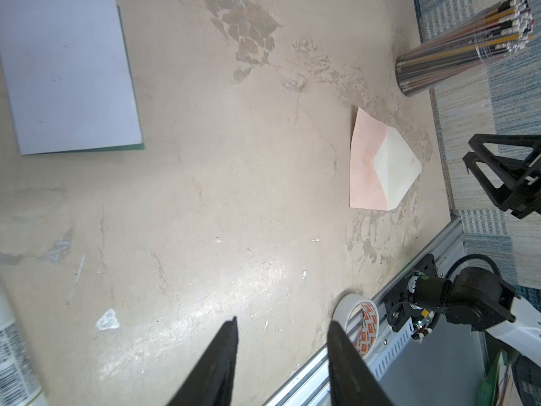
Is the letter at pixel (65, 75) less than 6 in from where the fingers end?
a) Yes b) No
b) No
